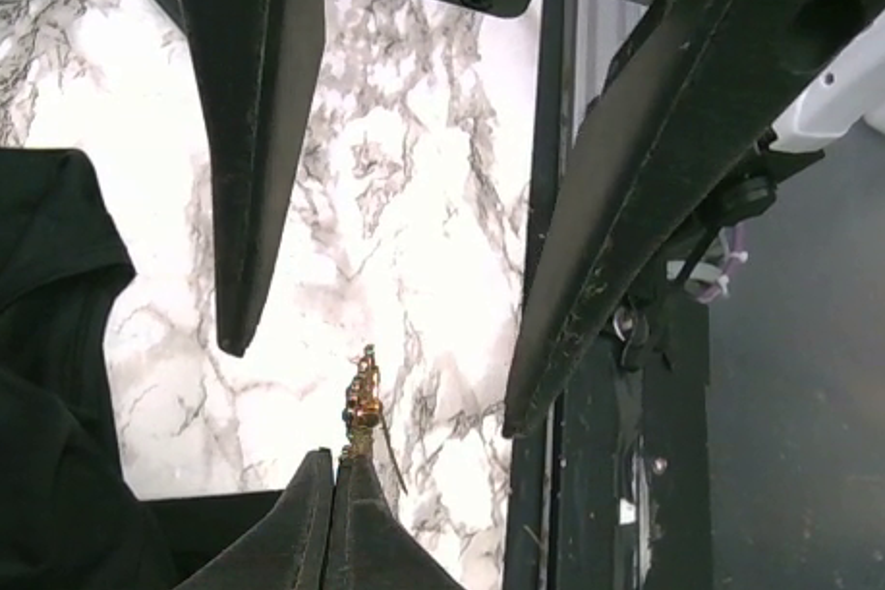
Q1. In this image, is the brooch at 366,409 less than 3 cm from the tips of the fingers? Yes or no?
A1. Yes

